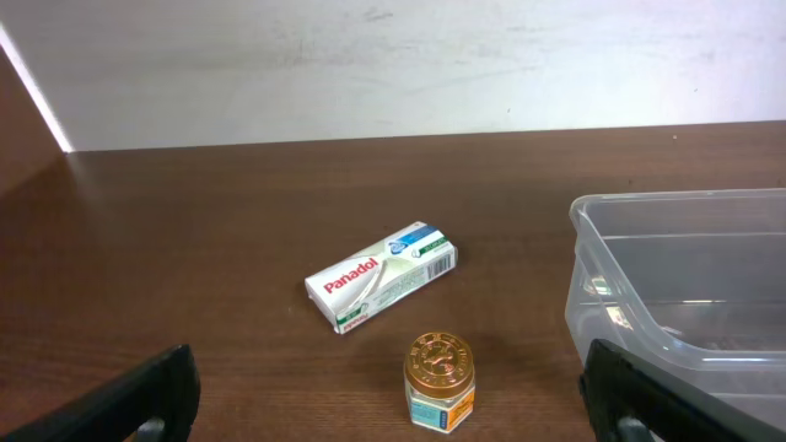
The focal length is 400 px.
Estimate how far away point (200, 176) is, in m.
0.550
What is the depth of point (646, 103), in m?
0.587
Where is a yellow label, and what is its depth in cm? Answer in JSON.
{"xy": [462, 409], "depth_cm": 23.3}
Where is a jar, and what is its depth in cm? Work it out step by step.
Location: (437, 361)
Edge pixels: (405, 383), (474, 383)
Span in the image = 474 - 405 = 69 px
Physical span ≈ 3.8 cm
Depth = focal length × physical span / span in the image = 400 × 3.8 / 69 = 22.0 cm
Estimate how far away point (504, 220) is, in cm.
42.4
